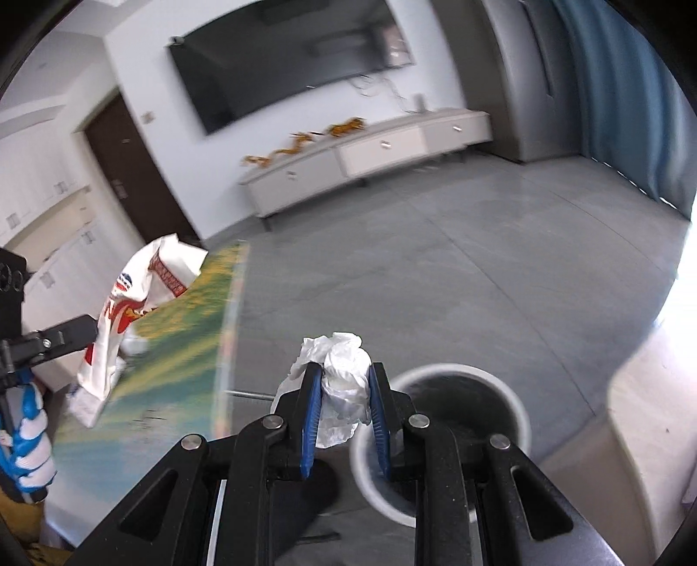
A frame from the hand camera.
[request] Estimate the camera's range to the white bin at 472,405. (Unit: centimeters)
[reply] 39.8
[request] What depth would a depth sensor at the camera report for point 346,98? (Unit: centimeters)
[reply] 149.8
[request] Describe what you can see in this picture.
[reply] My gripper is in a living room with a grey floor, above a round bin beside a table with a colourful cover, while another gripper on the left is by a printed packet, and a wall-mounted TV hangs over a low cabinet in the background.
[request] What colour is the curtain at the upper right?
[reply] Blue
[request] Camera distance of point 515,122? (Unit: centimeters)
[reply] 121.2
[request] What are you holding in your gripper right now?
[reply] I'm holding a crumpled white piece of what looks like tissue or thin plastic between my jaws.
[request] How far is the crumpled white wrapper at 342,392 from where the picture was taken? (Unit: centimeters)
[reply] 10.7
